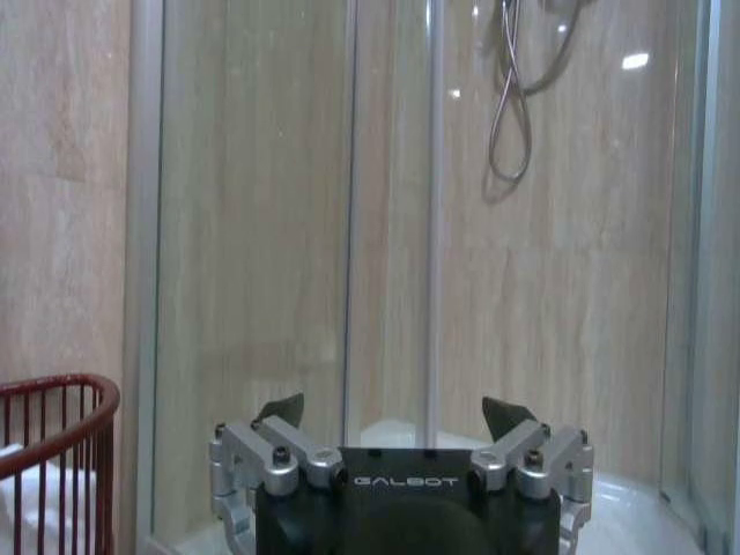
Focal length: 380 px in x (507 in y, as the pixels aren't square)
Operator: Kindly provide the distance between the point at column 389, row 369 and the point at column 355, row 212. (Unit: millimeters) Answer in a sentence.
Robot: The point at column 389, row 369 and the point at column 355, row 212 sit about 908 mm from each other.
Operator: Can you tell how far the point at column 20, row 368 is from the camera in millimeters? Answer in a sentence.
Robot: The depth of the point at column 20, row 368 is 460 mm.
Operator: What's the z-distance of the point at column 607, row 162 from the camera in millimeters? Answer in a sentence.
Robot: The point at column 607, row 162 has a depth from the camera of 1019 mm.
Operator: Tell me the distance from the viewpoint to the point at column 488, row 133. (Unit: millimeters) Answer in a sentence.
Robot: The point at column 488, row 133 is at a depth of 1172 mm.
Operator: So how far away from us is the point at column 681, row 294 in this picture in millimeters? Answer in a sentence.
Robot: The camera sees the point at column 681, row 294 at a depth of 881 mm.
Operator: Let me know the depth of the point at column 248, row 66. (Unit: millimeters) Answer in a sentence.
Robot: Looking through the camera, the point at column 248, row 66 is about 579 mm away.
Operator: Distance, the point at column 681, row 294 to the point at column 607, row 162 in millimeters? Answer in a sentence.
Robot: The distance of the point at column 681, row 294 from the point at column 607, row 162 is about 310 mm.
